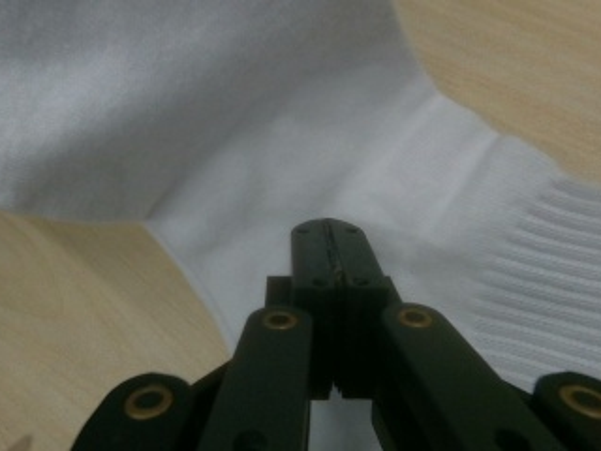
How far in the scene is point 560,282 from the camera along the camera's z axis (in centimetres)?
10.3

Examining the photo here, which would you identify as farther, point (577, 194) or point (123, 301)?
point (123, 301)

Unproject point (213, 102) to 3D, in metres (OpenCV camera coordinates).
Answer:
(-0.028, -0.039, 0.128)

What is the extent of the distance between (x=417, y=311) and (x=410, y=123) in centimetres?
6.5

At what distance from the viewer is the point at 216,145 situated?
0.427 ft

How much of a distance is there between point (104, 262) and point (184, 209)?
0.112 ft

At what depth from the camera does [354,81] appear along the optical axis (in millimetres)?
122

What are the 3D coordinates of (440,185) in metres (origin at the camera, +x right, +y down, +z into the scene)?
(0.038, -0.011, 0.113)

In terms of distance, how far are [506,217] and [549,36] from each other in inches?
1.99

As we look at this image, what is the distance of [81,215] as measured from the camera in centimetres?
13.8

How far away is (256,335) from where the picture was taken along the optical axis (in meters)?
0.066

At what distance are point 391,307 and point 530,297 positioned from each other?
5.3 centimetres

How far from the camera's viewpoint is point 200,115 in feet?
0.424

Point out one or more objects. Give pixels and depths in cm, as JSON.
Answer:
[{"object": "ribbed cuff", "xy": [586, 273], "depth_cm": 10.1}, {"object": "smooth white cloth", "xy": [218, 113], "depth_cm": 12.9}]

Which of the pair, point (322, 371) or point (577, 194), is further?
point (577, 194)

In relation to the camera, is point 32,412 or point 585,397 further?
point 32,412

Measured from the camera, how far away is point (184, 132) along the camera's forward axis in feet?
0.427

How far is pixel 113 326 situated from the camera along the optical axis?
0.131 m
